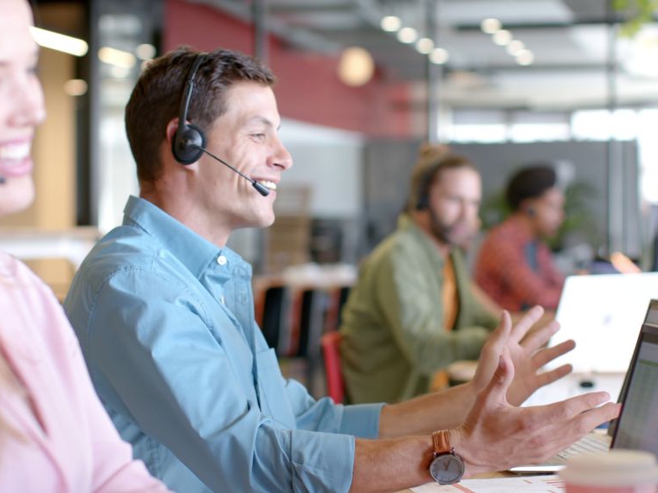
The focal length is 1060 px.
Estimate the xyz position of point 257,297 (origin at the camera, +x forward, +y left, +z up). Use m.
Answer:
(6.70, 0.45, -0.32)

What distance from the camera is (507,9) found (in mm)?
8797

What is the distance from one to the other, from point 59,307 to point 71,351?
5cm

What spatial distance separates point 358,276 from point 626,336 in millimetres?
1511

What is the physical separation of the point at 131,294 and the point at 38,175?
6054mm

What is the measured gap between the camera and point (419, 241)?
12.9 feet

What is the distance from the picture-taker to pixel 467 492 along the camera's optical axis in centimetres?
163

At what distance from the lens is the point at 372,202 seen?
349 inches

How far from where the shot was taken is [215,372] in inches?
63.4

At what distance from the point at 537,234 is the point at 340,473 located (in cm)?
429

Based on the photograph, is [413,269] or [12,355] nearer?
[12,355]

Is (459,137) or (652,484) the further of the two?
(459,137)

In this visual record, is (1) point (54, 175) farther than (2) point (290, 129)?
No

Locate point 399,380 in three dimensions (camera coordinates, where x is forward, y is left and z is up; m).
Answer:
(3.71, -0.25, -0.47)

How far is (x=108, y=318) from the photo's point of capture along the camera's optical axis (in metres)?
1.66

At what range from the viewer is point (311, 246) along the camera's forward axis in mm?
9673

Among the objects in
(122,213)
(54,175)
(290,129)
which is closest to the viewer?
(122,213)

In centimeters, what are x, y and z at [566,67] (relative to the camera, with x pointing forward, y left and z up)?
(904, -203, 154)

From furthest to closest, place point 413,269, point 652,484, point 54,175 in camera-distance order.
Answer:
point 54,175, point 413,269, point 652,484

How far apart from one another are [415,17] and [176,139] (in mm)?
7181

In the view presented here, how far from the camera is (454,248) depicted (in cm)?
417

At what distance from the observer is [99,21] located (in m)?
7.42

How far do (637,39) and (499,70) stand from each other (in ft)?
3.83
